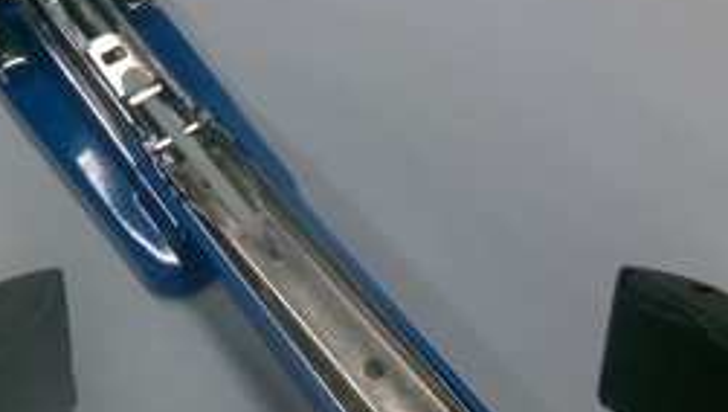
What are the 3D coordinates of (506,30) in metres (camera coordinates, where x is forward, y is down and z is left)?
(0.219, -0.057, -0.045)

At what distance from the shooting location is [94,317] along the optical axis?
0.15m

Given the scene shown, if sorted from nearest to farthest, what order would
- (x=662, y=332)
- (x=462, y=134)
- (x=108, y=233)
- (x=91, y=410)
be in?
(x=662, y=332) → (x=91, y=410) → (x=108, y=233) → (x=462, y=134)

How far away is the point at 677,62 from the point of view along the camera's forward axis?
0.22 m

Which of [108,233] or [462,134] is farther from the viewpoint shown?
[462,134]

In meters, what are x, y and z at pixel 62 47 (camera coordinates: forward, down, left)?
(0.169, -0.044, 0.084)

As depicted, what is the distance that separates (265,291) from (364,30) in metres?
0.12

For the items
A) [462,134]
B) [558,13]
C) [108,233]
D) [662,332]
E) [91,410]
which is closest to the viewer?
[662,332]

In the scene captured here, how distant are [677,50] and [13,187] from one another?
8.27 inches

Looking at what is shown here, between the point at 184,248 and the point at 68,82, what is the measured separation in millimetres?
59

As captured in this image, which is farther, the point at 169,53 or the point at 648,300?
the point at 169,53

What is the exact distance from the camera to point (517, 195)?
0.612 ft

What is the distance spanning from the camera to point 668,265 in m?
0.18

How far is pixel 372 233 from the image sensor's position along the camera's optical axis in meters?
0.18

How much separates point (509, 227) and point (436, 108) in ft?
0.14

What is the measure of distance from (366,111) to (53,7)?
9.5 centimetres

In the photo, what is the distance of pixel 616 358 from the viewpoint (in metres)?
0.09

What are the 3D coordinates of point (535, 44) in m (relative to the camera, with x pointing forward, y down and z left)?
(0.216, -0.051, -0.054)

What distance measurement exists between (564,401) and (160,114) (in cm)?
12.1

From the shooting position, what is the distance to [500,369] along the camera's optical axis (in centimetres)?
15.9

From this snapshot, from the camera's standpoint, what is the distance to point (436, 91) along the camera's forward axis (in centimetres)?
20.4

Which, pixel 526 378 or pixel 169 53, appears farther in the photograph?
pixel 169 53

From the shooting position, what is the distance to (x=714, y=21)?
0.23 meters
